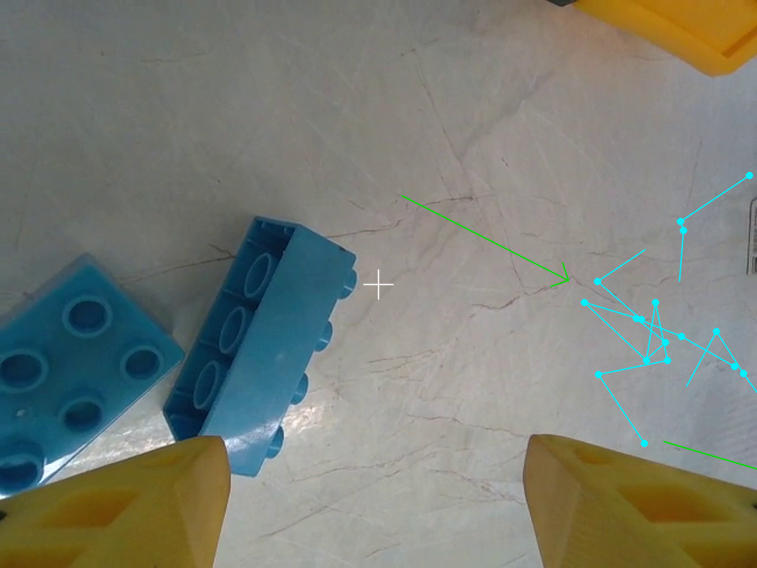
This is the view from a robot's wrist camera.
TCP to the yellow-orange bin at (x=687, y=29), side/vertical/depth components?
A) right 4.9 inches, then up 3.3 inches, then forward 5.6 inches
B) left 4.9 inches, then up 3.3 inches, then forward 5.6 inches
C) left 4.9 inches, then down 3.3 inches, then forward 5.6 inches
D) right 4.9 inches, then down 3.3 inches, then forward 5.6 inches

A) right 4.9 inches, then up 3.3 inches, then forward 5.6 inches

